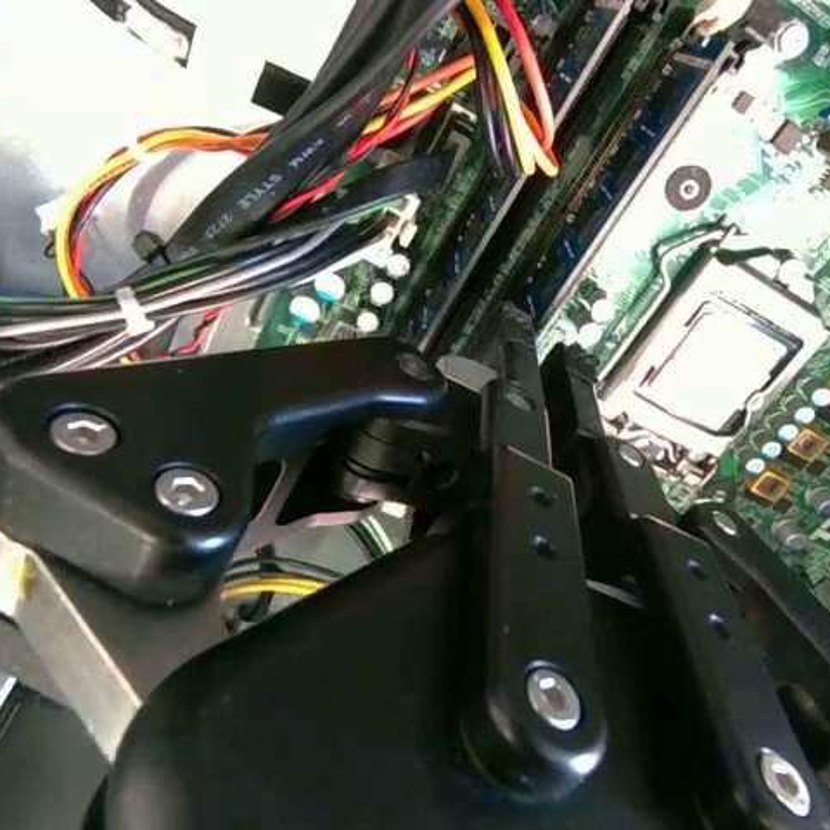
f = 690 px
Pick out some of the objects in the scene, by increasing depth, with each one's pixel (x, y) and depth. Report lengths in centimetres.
1. black cable bundle: [376, 40]; 10.0 cm
2. yellow and red wire: [405, 108]; 11.8 cm

